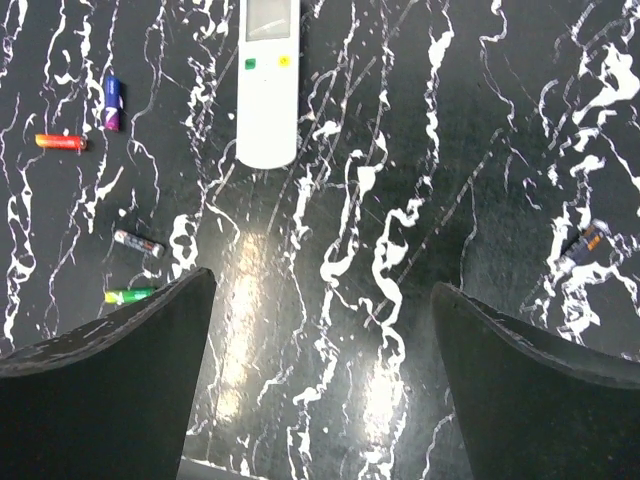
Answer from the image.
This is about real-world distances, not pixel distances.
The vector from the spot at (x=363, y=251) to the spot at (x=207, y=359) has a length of 0.16 meters.
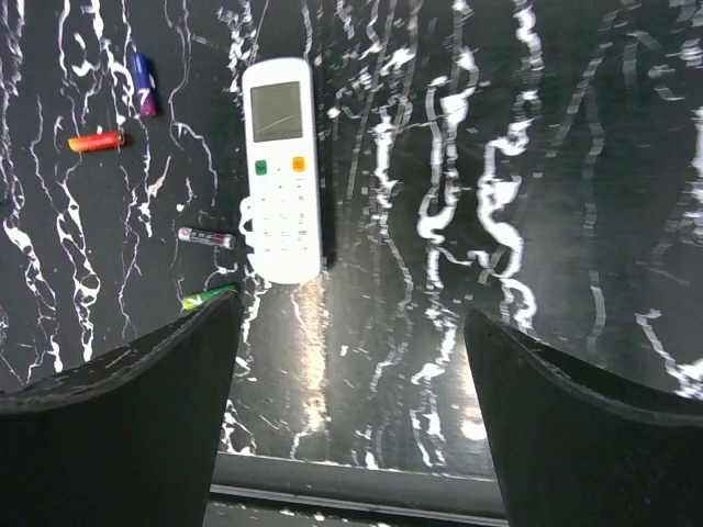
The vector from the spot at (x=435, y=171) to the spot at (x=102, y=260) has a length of 0.27 meters.
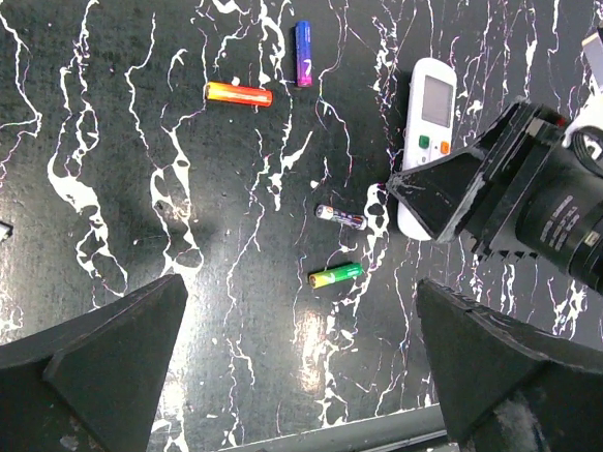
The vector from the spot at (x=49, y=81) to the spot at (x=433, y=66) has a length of 0.27 meters.
